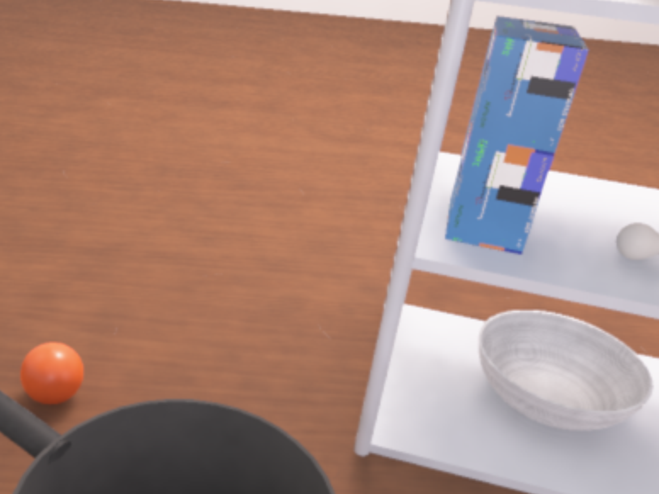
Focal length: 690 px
**Camera-to-bowl at pixel (563, 370) range (mm)?**
About 760 mm from the camera.

**Need to know the nearer one: point (255, 311) or the box at pixel (513, 131).**
That would be the box at pixel (513, 131).

**I'd like to know which is nearer the camera: the bulb at pixel (646, 243) or point (269, 29).**
That's the bulb at pixel (646, 243).

**Tell me the distance from the viewpoint to point (65, 369). Measure in mm.**
598 mm or so.

**Does point (612, 107) lie farther from the camera than point (247, 450)? Return a boolean.**
True

**Say the depth of point (67, 476). Measure in mm.**
Around 452 mm.

